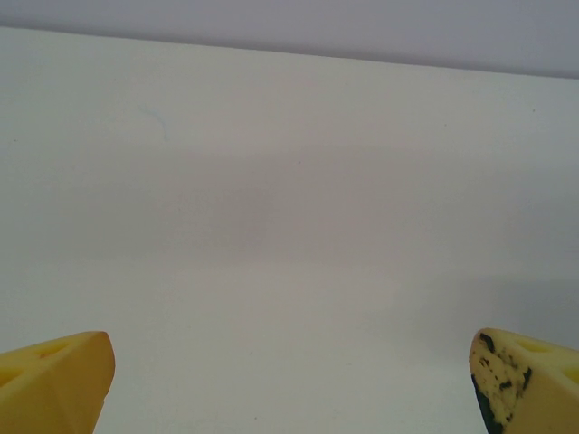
1. How far does pixel (417,196) sit from pixel (156,85) (cm)? Answer in JSON.
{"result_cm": 32.1}
2. What's the z-distance of pixel (225,29) from the camera (cm)? Answer in JSON.
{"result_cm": 43.9}
3. Now determine: pixel (156,85) or pixel (82,318), which is farther from the camera? Answer in JSON.
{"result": "pixel (156,85)"}
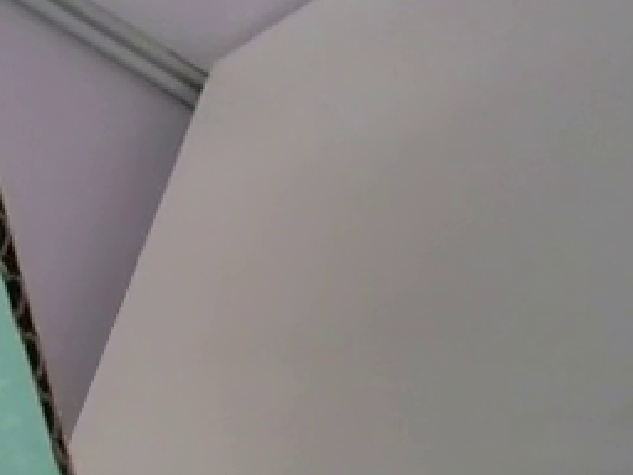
4. How far does pixel (362,95) sit from pixel (607,308) (cm)? Answer in JSON.
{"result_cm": 29.4}
5. What's the z-distance of pixel (374,384) from the camera (cm)? Answer in JSON.
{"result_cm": 49.3}
6. Now determine: pixel (579,43) or pixel (567,384), which is farther from the camera? Answer in JSON.
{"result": "pixel (579,43)"}
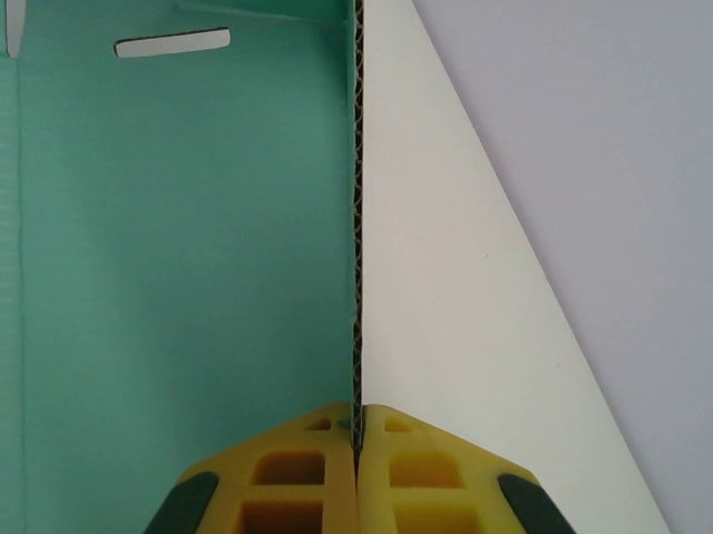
7. How far does pixel (638,218) sit from pixel (691,385) (cm)? Answer in JSON.
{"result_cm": 18.4}
8. What's the z-distance of pixel (469,477) from the camera (cm)? Answer in JSON.
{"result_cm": 6.4}
9. Now determine: pixel (691,385) or pixel (474,364), which is farther from the camera? Answer in JSON.
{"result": "pixel (691,385)"}
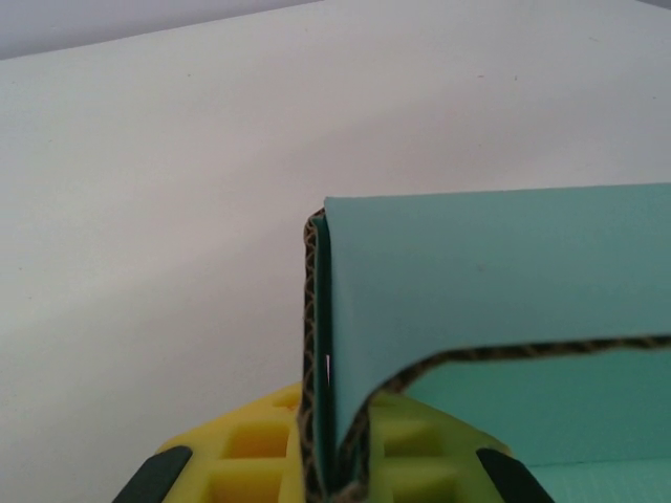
10. How far does pixel (340,44) sit from pixel (232,138) (cm)? Answer in JSON.
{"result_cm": 18.4}
11. What's the z-distance of pixel (232,138) from the camera (cm)? Answer in JSON.
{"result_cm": 27.1}
12. Now determine: pixel (293,370) or pixel (501,80), which is farther from the camera? Answer in JSON.
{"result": "pixel (501,80)"}
